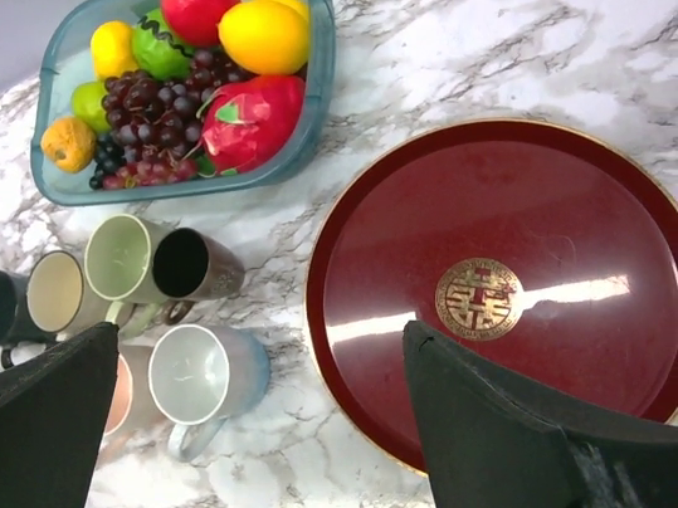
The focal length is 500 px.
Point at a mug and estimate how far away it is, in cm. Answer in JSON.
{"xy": [209, 370], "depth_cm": 52.7}
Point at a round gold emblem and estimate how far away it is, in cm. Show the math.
Pixel: (478, 291)
Edges: (479, 258), (479, 340)
Apparent span = 340 − 258 = 82 px
Physical span ≈ 6.9 cm
Depth = focal length × physical span ÷ apparent span = 500 × 6.9 ÷ 82 = 42.1 cm
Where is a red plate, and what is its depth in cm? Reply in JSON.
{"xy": [511, 234], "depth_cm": 41.4}
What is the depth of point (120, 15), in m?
0.572
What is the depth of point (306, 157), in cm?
51.2
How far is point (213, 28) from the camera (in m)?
0.484
